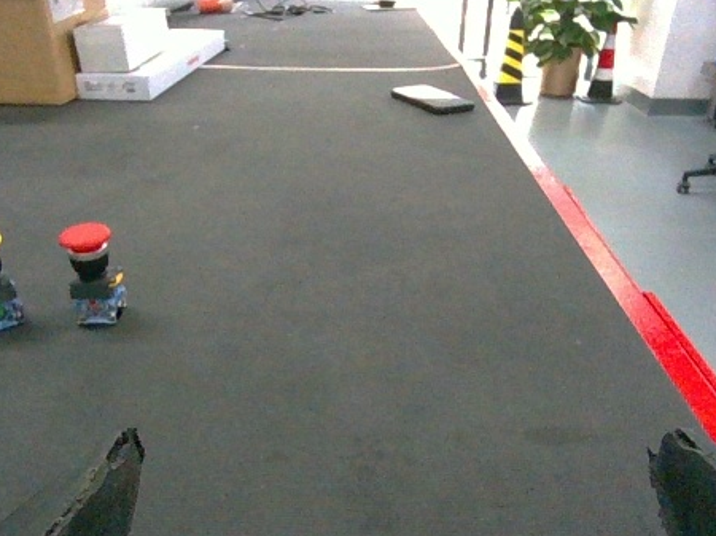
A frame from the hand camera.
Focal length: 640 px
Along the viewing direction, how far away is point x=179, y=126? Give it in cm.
103.0 centimeters
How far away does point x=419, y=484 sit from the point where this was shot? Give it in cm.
37.1 centimeters
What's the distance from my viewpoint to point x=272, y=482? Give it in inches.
14.5 inches
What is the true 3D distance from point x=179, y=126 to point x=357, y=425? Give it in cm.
75.4 centimeters
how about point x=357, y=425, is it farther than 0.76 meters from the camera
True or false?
False
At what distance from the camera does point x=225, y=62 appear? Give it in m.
1.501 meters
